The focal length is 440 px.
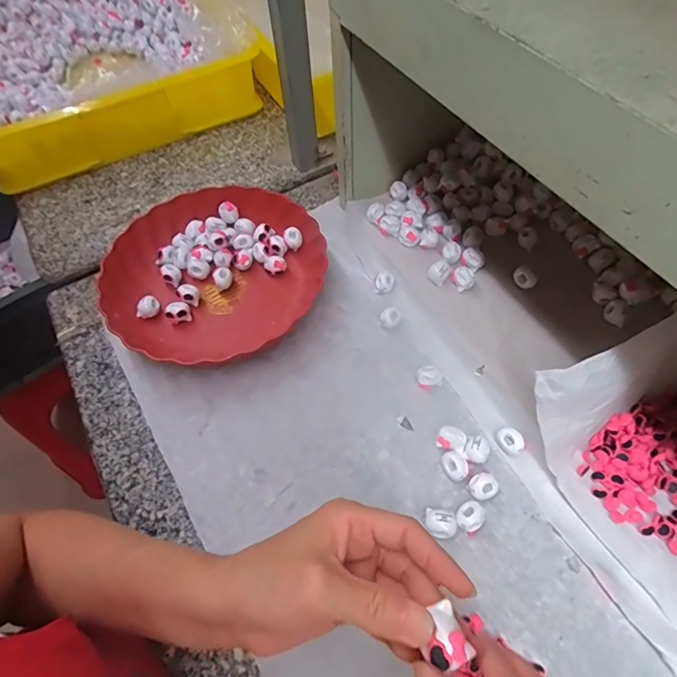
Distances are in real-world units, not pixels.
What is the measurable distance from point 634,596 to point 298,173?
0.590 metres

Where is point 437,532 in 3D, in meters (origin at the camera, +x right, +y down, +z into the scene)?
(0.082, 0.161, 0.365)

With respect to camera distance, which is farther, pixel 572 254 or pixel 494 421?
pixel 572 254

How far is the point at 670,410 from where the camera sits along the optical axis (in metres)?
0.399

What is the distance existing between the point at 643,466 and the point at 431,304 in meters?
0.239

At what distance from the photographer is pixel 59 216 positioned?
0.592 meters

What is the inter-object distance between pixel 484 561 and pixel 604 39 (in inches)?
14.43

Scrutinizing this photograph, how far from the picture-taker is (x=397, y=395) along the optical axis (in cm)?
44.0

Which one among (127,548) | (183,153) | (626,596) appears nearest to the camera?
(127,548)

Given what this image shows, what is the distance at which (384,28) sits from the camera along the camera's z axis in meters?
0.342

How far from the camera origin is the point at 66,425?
43.33 inches

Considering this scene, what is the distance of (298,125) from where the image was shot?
0.570m

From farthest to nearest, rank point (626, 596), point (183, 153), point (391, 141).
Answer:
point (183, 153), point (391, 141), point (626, 596)

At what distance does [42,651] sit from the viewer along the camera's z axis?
0.203m

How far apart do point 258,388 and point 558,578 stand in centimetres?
31.3

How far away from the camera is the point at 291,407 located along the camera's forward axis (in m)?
0.438

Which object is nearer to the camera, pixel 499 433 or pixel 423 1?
pixel 423 1

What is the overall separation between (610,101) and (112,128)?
0.615m

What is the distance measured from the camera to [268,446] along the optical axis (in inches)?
16.59

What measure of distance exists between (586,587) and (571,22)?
39.7cm

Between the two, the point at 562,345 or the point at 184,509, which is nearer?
the point at 184,509

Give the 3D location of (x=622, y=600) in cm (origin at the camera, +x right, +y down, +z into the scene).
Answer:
(21.9, 20.2, 33.9)

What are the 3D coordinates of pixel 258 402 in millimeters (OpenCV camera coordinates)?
(-81, 64, 441)
